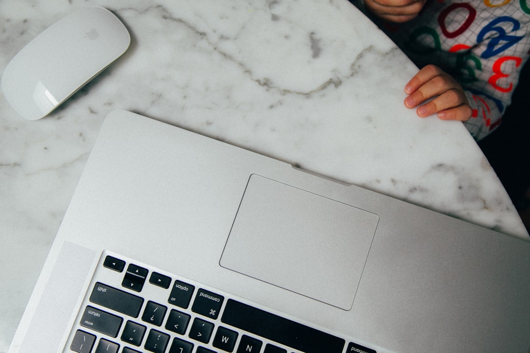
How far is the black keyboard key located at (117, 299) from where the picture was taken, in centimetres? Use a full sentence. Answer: The black keyboard key located at (117, 299) is at a depth of 34.7 centimeters.
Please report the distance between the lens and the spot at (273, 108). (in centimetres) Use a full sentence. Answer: From the lens, the spot at (273, 108) is about 39.0 centimeters away.
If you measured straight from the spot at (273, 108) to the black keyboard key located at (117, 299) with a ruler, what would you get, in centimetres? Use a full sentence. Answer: The direct distance between the spot at (273, 108) and the black keyboard key located at (117, 299) works out to 19.9 centimeters.
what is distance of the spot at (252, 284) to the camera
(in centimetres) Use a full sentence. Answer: From where the picture was taken, the spot at (252, 284) is about 34.9 centimeters away.
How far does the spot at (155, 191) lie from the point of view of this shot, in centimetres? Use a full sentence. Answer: The camera's distance to the spot at (155, 191) comes out to 36.1 centimeters.
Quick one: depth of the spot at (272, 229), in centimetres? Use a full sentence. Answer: The spot at (272, 229) is at a depth of 35.5 centimeters.
